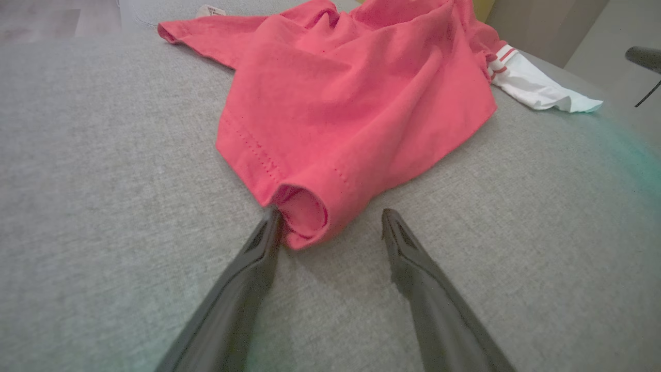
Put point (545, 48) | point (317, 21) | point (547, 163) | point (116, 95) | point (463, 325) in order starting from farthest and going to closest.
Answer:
1. point (545, 48)
2. point (317, 21)
3. point (547, 163)
4. point (116, 95)
5. point (463, 325)

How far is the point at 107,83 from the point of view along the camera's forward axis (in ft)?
0.484

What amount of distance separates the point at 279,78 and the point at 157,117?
6.8cm

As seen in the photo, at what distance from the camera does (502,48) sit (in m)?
0.293

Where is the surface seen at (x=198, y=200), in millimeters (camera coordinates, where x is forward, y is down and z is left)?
(102, 1, 54)

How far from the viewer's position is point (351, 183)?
9.7 cm

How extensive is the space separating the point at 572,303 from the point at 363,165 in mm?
112

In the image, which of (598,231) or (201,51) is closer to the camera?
(598,231)

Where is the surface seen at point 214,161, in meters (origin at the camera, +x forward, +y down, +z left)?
(0.116, -0.016, 0.054)

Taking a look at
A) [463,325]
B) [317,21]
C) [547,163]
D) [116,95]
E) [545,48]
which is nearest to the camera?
[463,325]

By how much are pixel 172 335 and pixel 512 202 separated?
16.5 centimetres

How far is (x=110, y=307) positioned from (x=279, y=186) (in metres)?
0.065

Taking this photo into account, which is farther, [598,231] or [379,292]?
[598,231]

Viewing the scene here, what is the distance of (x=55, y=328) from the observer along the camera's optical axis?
68 millimetres

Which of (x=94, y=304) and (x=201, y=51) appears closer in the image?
(x=94, y=304)

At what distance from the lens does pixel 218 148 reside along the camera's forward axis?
115 millimetres

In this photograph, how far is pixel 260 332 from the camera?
0.258ft

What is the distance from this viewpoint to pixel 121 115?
0.128 m

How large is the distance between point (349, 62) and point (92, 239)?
164 millimetres

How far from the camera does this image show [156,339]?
72 mm

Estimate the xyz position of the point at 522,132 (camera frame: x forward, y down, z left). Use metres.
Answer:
(0.187, -0.050, -0.145)

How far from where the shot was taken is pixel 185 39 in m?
0.185

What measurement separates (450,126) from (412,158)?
0.045m
